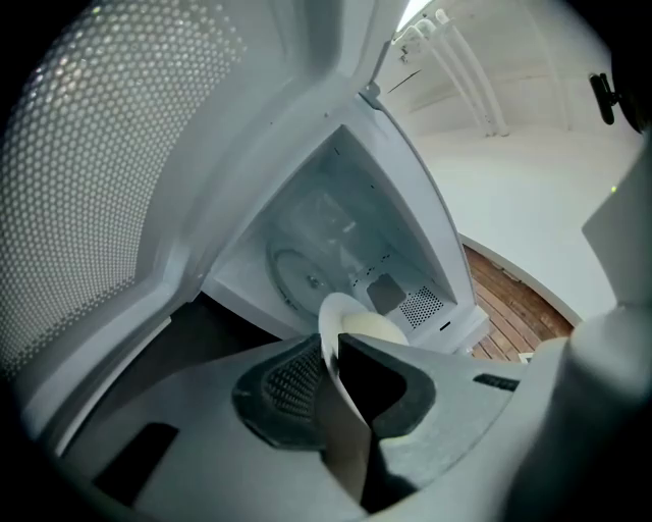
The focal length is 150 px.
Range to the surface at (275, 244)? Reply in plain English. The distance between the lens and the surface at (275, 244) is 28.9 cm.
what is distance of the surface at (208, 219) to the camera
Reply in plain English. The estimated depth of the surface at (208, 219) from the camera is 7.1 cm.
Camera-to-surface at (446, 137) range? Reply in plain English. In this image, the depth of the surface at (446, 137) is roughly 146.7 cm.
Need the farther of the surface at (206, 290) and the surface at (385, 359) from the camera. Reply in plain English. Of the surface at (206, 290) and the surface at (385, 359), the camera is farther from the surface at (206, 290).
